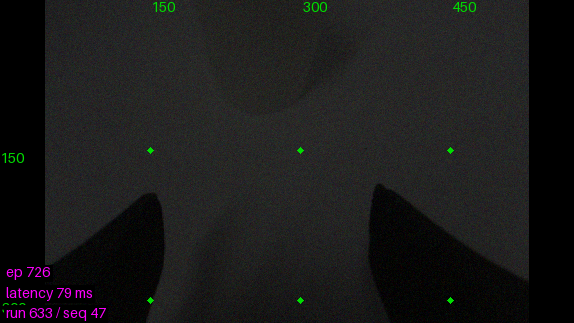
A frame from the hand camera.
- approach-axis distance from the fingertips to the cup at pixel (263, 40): 6.9 cm
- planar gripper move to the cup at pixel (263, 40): Left 0.0 cm, then up 4.0 cm
